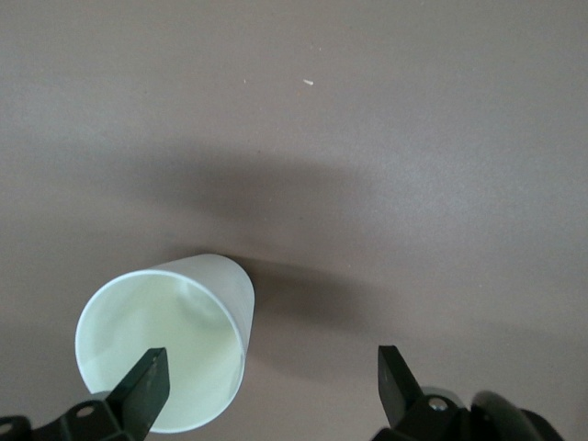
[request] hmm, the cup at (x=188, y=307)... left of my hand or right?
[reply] I'm going with left.
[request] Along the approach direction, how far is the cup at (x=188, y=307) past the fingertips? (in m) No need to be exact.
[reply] 0.07 m in the pointing direction.
